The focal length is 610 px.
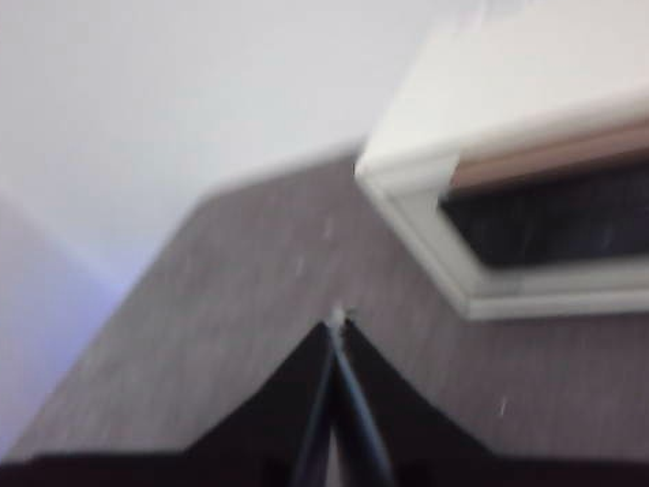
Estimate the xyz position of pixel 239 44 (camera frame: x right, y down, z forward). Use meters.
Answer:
(-0.123, -0.287, 0.877)

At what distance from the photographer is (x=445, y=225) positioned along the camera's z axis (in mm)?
449

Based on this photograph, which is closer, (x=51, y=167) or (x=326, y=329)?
(x=326, y=329)

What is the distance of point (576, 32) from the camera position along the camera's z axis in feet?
1.244

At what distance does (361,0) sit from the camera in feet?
2.503

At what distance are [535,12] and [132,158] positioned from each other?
866 mm

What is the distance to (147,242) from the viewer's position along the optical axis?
50.78 inches

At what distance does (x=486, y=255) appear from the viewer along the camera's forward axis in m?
0.463

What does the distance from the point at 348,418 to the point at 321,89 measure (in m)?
0.825

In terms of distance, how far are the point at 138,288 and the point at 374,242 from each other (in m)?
0.479

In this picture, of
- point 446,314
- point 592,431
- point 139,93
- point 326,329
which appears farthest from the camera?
point 139,93

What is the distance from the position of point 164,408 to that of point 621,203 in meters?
0.553

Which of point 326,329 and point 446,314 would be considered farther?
point 446,314

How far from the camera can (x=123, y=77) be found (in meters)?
0.999

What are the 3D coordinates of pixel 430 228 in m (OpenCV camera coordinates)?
(0.078, -0.011, 0.448)

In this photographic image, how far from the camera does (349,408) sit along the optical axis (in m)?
0.104

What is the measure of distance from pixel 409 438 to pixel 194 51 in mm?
911

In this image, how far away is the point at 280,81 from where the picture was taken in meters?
0.904

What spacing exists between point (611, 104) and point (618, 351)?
20.8cm

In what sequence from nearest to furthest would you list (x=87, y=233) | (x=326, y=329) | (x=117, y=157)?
(x=326, y=329), (x=117, y=157), (x=87, y=233)

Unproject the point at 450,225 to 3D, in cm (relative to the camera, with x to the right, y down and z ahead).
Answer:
(9.3, -1.3, 45.0)

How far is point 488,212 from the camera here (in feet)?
1.435
